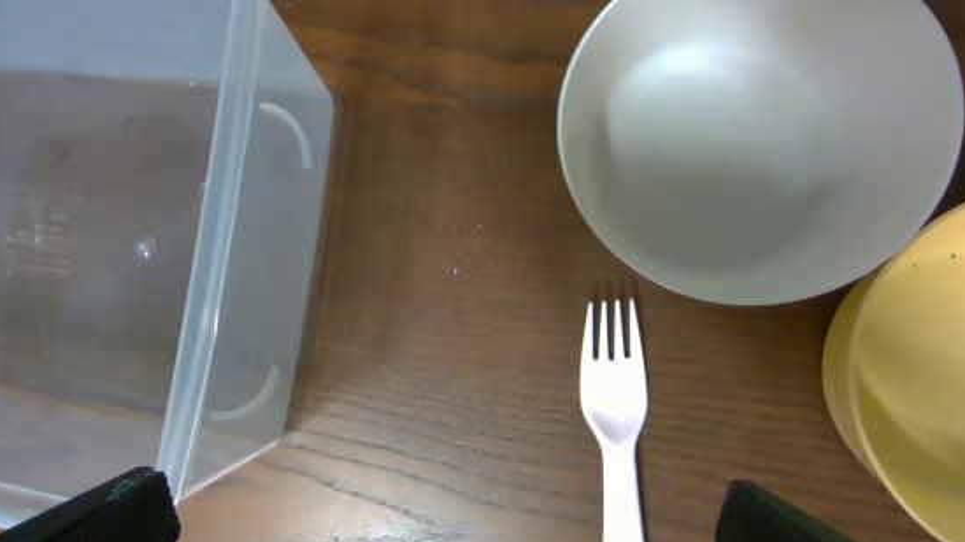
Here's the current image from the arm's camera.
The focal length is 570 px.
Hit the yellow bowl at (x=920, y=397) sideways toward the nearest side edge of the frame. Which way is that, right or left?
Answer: Right.
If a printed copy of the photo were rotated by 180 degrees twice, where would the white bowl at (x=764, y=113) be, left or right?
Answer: Right.
